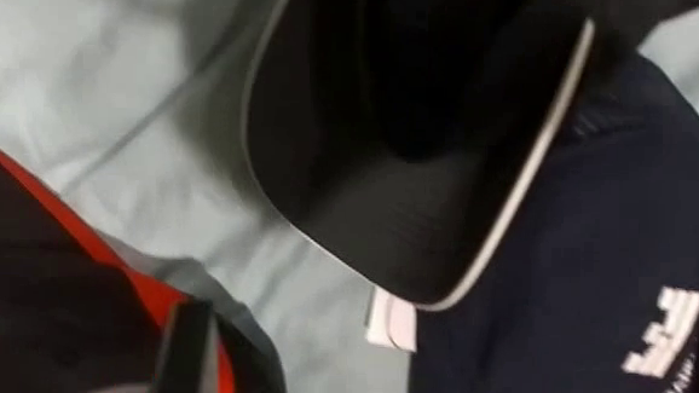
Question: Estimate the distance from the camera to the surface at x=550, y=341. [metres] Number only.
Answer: 0.369

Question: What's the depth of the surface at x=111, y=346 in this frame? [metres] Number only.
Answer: 0.341

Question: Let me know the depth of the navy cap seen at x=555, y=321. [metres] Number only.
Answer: 0.366

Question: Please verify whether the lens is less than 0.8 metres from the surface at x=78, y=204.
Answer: Yes

